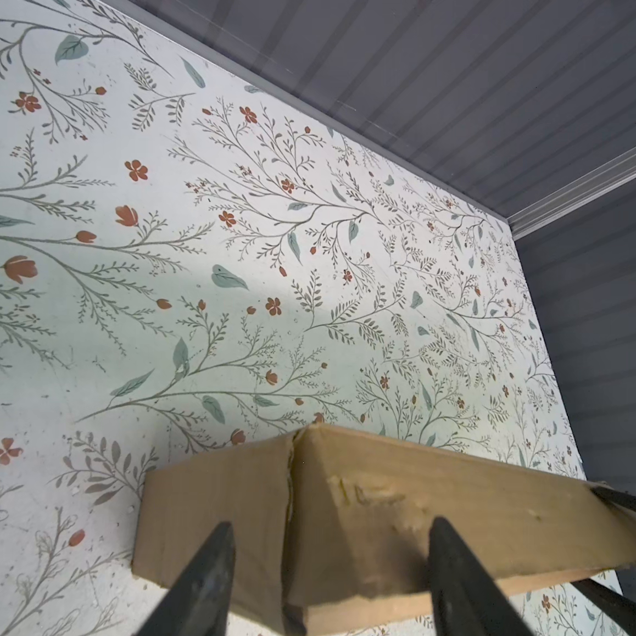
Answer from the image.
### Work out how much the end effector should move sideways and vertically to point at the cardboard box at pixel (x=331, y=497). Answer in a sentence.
0.1 cm right and 0.8 cm up should do it.

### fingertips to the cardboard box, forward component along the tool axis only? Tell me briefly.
Around 0.7 cm to go.

